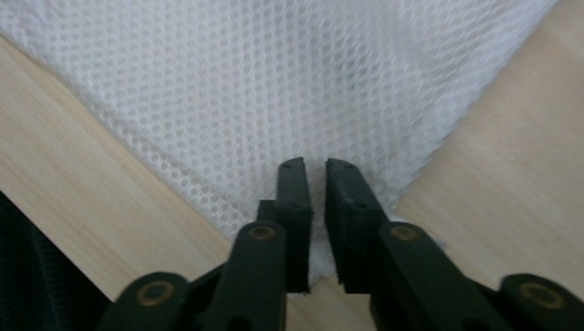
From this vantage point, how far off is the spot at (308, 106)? Approximately 11.8 centimetres.
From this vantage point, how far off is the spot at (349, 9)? Approximately 11.7 centimetres.
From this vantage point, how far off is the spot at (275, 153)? Approximately 11.6 centimetres.
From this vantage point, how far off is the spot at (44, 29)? Approximately 12.5 centimetres.
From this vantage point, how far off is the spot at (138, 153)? Approximately 12.2 centimetres.
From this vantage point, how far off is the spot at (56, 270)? Approximately 13.9 centimetres.
